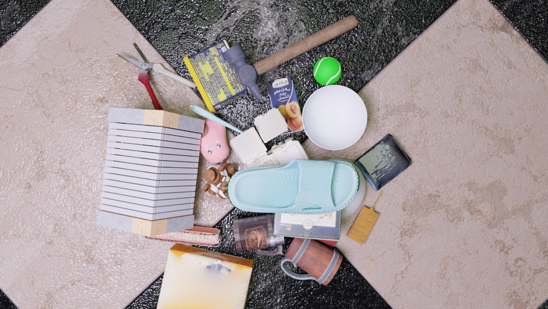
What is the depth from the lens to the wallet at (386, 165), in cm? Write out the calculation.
Edge pixels: (364, 176), (401, 147)
Physical size parallel to the image plane ~ 11.0 cm
Size in pixels = sqrt((401 - 364)**2 + (176 - 147)**2) = 47 px
Focal length ~ 390 px
Distance = focal length * physical size / size in pixels = 390 * 11.0 / 47 = 91.3 cm
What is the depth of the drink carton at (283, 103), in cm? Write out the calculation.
Edge pixels: (278, 78), (292, 132)
Physical size parallel to the image plane ~ 13.0 cm
Size in pixels = sqrt((292 - 278)**2 + (132 - 78)**2) = 56 px
Distance = focal length * physical size / size in pixels = 390 * 13.0 / 56 = 90.5 cm
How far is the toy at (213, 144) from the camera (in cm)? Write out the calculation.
Edge pixels: (213, 121), (213, 164)
Physical size parallel to the image plane ~ 10.0 cm
Size in pixels = 164 - 121 = 43 px
Distance = focal length * physical size / size in pixels = 390 * 10.0 / 43 = 90.7 cm
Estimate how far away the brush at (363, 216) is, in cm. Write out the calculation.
Edge pixels: (380, 192), (354, 240)
Physical size parallel to the image plane ~ 13.0 cm
Size in pixels = sqrt((380 - 354)**2 + (240 - 192)**2) = 55 px
Distance = focal length * physical size / size in pixels = 390 * 13.0 / 55 = 92.2 cm
